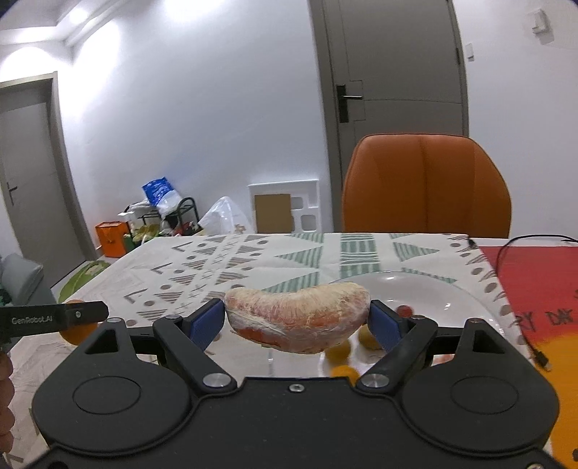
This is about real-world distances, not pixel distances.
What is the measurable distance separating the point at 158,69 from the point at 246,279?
78.71 inches

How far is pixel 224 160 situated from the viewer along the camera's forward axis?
174.0cm

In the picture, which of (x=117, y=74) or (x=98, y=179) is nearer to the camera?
(x=117, y=74)

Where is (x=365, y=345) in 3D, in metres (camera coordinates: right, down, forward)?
(0.064, 0.101, 0.233)

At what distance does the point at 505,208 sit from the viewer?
548 millimetres

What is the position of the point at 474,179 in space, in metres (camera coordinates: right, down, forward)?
(0.475, -0.158, 0.599)

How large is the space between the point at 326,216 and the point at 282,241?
1.293m

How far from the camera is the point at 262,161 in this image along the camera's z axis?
1689mm

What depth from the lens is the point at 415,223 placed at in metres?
0.669

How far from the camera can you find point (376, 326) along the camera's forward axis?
0.378 feet

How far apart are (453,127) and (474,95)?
0.843ft

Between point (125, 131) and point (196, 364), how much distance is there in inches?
95.81

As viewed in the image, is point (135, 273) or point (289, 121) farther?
point (289, 121)

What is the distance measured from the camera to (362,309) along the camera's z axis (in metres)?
0.125

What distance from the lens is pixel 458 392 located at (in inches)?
1.80

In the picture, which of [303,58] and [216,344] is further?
[303,58]

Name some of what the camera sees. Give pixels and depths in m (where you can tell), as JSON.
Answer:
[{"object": "grey door", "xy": [390, 90], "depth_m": 1.326}, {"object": "black cable", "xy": [526, 236]}, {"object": "orange leather chair", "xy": [426, 184], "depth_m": 0.658}]

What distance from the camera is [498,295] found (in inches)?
9.56
